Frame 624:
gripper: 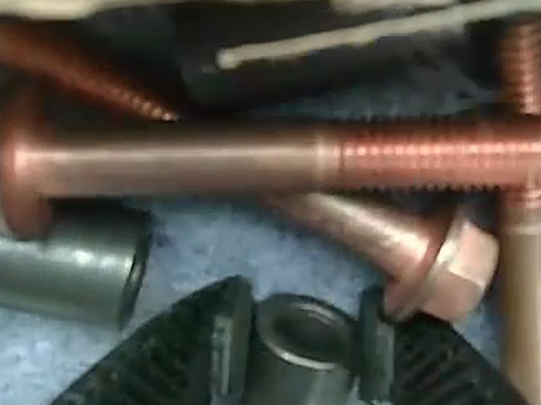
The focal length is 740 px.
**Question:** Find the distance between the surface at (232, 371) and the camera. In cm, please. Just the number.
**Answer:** 11.0

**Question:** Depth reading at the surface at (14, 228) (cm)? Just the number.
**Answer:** 9.9

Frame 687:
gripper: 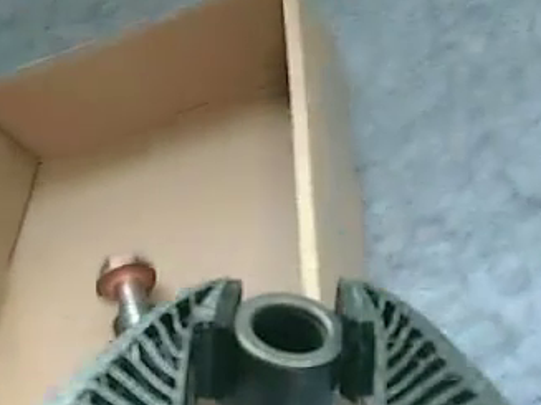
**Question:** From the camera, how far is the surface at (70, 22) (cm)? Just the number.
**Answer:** 42.1

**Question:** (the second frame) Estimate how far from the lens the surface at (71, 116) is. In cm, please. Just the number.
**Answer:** 32.4

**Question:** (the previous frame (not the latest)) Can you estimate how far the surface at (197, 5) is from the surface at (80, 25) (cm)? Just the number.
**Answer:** 2.2

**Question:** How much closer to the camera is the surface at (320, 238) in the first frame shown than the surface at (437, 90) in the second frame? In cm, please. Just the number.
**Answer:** 16.1

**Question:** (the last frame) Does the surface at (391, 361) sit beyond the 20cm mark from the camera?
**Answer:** No

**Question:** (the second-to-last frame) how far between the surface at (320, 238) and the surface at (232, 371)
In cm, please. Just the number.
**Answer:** 2.3

